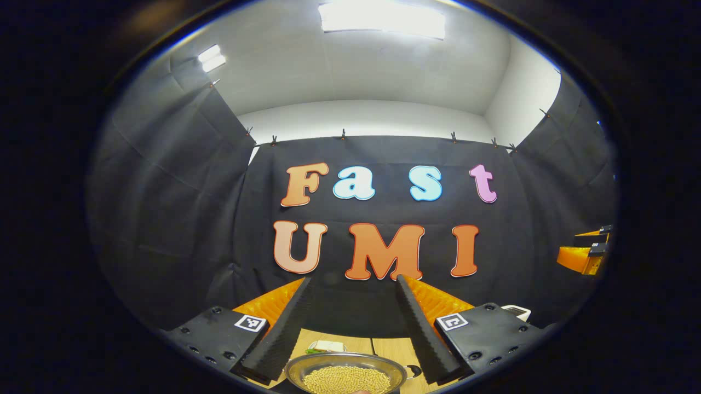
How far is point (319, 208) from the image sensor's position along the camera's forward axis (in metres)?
0.843

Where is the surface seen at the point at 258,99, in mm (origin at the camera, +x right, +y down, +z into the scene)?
(-1617, -1969, 2245)

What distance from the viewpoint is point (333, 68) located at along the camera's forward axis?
1.797 m

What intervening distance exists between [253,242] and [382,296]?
2.343ft

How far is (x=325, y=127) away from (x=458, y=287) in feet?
7.585

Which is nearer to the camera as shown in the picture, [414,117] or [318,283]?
[318,283]

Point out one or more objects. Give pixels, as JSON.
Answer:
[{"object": "bean-filled pot", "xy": [346, 375]}]

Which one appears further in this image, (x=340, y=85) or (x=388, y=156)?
(x=340, y=85)

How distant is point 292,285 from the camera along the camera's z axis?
133mm

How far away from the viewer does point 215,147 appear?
2.278 ft

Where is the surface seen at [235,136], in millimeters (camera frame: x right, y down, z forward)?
(-756, -459, 886)

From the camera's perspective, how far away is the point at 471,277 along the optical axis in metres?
0.558

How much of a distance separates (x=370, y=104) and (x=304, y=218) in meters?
2.356

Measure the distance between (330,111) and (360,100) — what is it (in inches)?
21.82

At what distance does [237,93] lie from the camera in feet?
6.499

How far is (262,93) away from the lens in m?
2.145

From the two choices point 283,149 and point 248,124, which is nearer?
point 283,149

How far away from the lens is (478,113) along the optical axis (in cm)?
203.2
